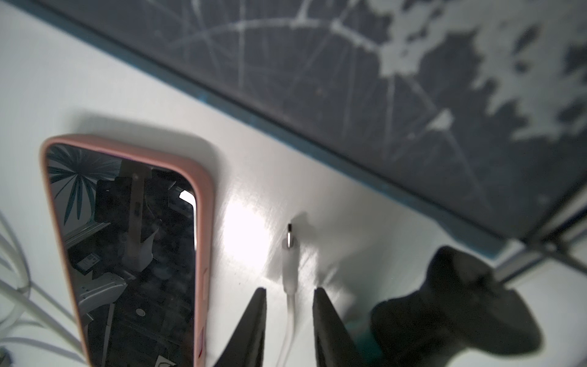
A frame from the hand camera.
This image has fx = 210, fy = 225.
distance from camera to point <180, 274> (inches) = 3.8
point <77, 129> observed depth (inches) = 3.7
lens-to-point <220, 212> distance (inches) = 3.8
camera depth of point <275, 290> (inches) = 4.2
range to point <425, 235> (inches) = 3.4
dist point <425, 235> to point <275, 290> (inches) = 2.9
